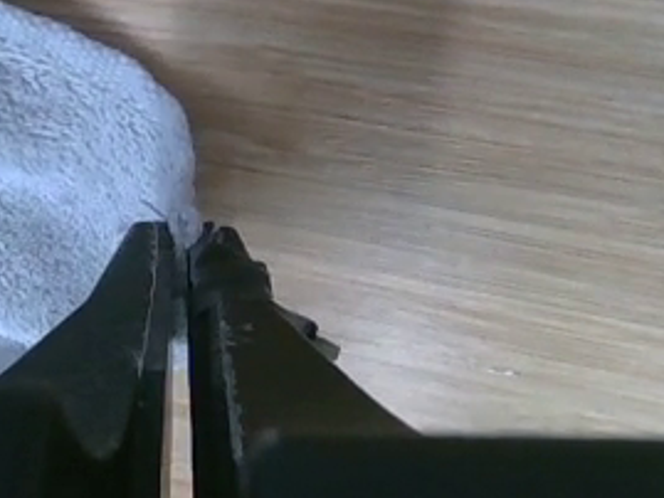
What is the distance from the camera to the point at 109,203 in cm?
15.3

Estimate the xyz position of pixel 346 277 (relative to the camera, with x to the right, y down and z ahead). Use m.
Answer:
(0.002, 0.004, 0.163)

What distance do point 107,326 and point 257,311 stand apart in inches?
0.62

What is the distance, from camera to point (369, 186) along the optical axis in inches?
5.88

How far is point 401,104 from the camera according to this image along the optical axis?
0.455 ft

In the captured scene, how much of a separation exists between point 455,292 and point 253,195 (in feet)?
0.117

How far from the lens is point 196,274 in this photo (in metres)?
0.116

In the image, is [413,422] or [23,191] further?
[23,191]

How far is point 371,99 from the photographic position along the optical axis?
0.456ft

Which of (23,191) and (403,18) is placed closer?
(403,18)

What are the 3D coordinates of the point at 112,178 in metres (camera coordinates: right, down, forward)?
(-0.034, -0.011, 0.149)

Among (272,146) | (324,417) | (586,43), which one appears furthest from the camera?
(272,146)

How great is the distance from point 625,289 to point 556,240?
0.52 inches

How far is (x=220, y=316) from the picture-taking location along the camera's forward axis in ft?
0.325

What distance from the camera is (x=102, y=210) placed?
0.505 feet

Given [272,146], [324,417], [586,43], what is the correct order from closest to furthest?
[324,417] < [586,43] < [272,146]

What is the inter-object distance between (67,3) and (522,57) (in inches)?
2.58

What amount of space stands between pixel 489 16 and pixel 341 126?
28mm

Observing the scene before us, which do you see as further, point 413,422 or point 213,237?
point 213,237

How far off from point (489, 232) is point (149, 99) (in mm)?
55

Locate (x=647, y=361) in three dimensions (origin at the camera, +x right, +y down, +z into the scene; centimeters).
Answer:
(4.9, 1.7, 16.1)

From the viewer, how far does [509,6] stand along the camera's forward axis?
0.412ft

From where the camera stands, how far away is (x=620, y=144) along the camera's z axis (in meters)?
0.136
